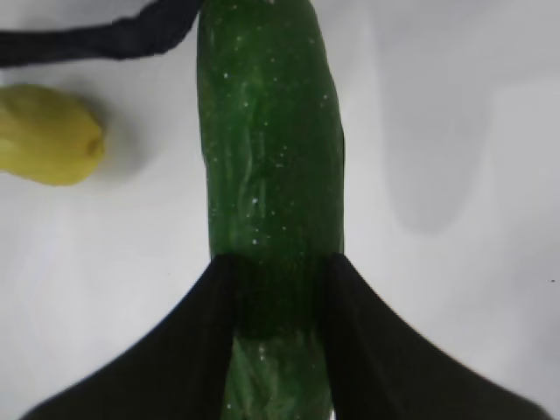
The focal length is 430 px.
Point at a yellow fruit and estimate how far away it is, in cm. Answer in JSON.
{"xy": [44, 135], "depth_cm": 22.1}
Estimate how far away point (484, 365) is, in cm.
25.1
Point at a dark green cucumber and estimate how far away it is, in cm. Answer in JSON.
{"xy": [267, 131], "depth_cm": 11.0}
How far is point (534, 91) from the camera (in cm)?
21.7
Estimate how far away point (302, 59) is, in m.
0.11
